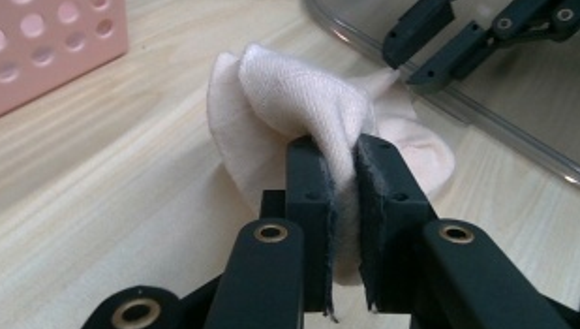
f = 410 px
From the lens, the point at column 278, row 21 is about twenty-five centimetres away.
From the lens, the point at column 541, row 130 is about twenty-four centimetres away.
From the lens, the point at column 366, row 320 is about sixteen centimetres away.
From the lens, the point at column 224, row 198 is about eighteen centimetres away.
From the lens, the point at column 440, row 258 is about six centimetres away.
